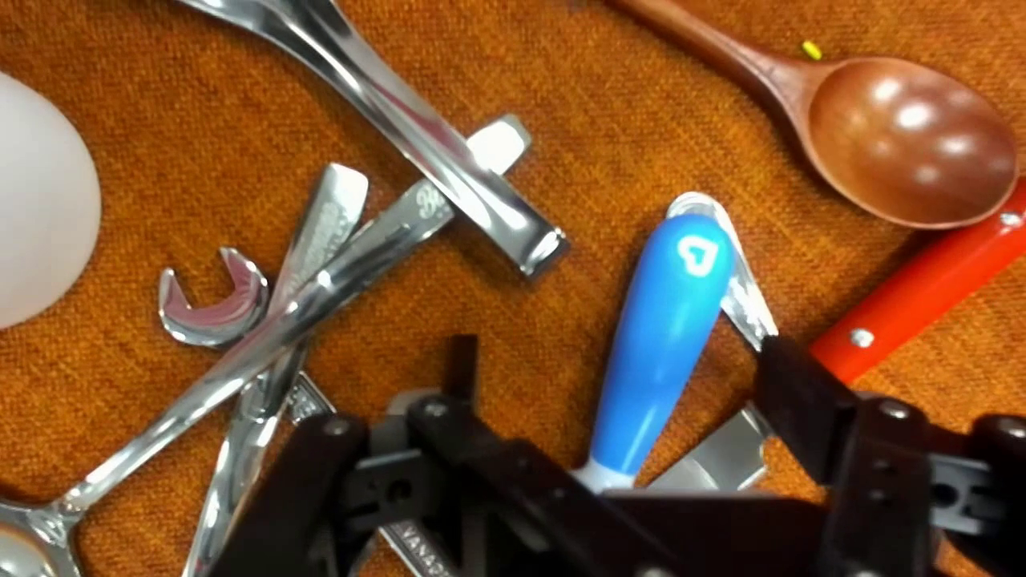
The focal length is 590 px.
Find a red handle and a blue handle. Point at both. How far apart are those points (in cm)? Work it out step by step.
Red handle: pixel (978, 249), depth: about 17.1 cm
Blue handle: pixel (685, 265), depth: about 16.1 cm
Difference in the image plane: about 8.8 cm
Depth difference = 17.1 - 16.1 = 1.0 cm
Total distance = sqrt(difference in the image plane^2 + depth difference^2) = sqrt(8.8^2 + 1.0^2) = 8.9 cm
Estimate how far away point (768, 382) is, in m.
0.157
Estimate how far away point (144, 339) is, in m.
0.161
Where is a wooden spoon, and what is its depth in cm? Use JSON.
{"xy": [906, 139], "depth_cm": 16.8}
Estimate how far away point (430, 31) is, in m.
0.165
